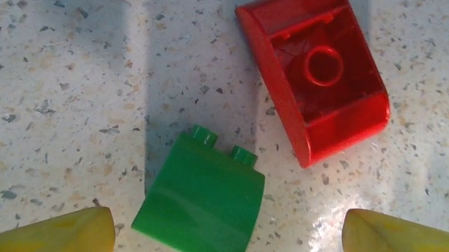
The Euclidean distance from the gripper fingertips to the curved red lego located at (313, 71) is 56 mm.
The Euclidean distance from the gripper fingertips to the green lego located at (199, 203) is 13 mm.
